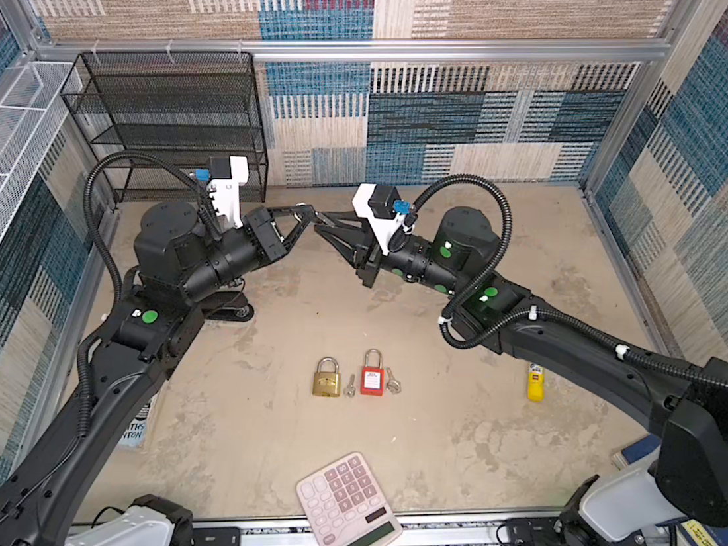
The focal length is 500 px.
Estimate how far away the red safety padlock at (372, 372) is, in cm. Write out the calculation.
Actual size ≈ 9.3 cm
Edge pixels: (372, 347), (372, 396)
Size in the image = 396 - 347 = 49 px
Depth = focal length · actual size / size in the image = 500 · 9.3 / 49 = 94.9 cm
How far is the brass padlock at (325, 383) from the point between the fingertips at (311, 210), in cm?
38.3
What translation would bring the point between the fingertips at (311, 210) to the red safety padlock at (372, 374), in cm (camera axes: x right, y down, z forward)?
10.0, 28.2, 24.7
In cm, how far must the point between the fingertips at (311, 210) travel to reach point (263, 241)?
10.6
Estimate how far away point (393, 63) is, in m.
1.03
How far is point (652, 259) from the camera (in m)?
1.06
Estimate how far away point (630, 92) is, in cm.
107.5
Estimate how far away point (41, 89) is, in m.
0.94
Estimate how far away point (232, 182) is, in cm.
60.9
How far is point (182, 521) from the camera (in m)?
0.66
